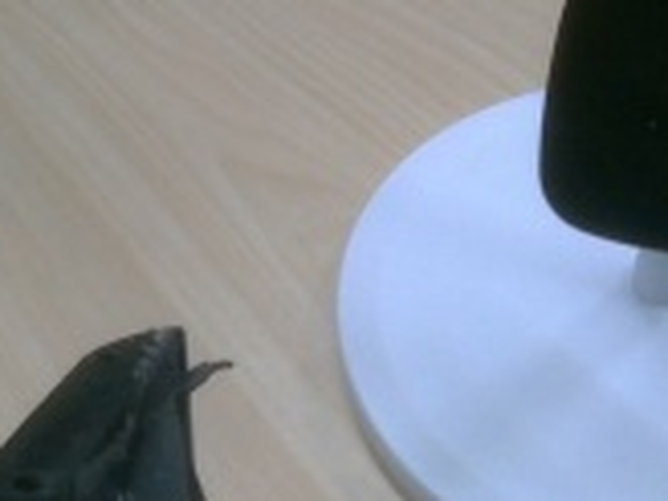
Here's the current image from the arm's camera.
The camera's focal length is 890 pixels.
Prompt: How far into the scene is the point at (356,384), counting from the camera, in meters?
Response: 0.27 m

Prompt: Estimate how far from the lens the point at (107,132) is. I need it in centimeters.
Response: 37 cm

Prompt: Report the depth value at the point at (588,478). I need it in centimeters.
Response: 24 cm

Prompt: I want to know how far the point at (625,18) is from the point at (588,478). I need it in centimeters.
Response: 14 cm

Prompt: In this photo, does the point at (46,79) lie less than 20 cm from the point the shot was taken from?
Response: No

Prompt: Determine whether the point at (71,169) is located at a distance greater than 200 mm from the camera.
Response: Yes

